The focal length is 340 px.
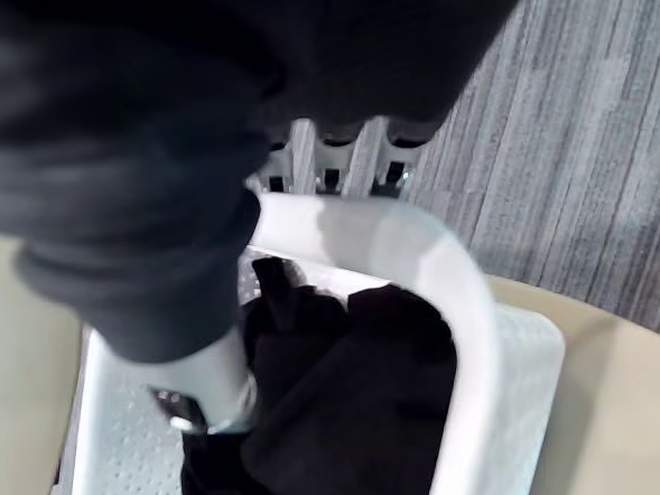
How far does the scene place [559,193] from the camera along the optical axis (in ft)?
1.68

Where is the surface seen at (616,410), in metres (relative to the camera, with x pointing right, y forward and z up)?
(0.142, 0.162, -0.080)

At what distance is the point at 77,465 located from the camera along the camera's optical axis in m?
0.24

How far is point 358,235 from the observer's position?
11.4 cm

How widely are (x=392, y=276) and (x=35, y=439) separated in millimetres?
387

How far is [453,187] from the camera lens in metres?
0.62

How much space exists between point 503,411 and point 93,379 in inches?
10.19

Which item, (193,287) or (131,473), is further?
(131,473)

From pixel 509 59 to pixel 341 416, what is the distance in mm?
650

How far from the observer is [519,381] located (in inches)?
4.96

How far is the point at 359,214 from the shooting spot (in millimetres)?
114

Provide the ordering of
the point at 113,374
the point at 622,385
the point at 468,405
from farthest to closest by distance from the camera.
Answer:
the point at 113,374
the point at 622,385
the point at 468,405

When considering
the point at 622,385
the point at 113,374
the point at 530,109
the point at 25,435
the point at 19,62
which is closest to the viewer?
the point at 19,62

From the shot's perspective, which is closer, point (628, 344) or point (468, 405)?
point (468, 405)

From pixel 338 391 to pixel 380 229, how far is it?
0.339ft

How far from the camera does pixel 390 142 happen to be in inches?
4.29

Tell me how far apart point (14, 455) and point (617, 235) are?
72.4 centimetres

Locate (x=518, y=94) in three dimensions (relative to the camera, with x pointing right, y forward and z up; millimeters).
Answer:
(309, 566, 251)

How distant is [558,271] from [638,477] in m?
0.39

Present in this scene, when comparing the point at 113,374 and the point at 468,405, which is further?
the point at 113,374

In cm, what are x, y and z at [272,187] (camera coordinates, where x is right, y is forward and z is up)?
(-2.1, 12.7, 2.2)

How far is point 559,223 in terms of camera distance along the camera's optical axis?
1.657 feet

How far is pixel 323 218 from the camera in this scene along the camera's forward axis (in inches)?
4.77
